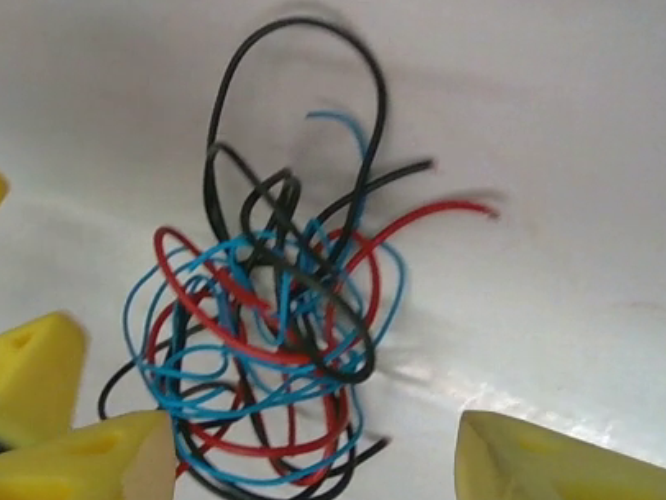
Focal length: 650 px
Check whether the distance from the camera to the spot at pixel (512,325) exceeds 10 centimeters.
Yes

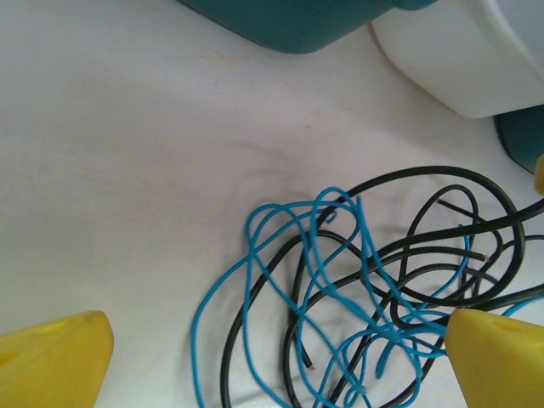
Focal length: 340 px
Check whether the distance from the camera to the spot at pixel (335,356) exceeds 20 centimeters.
No

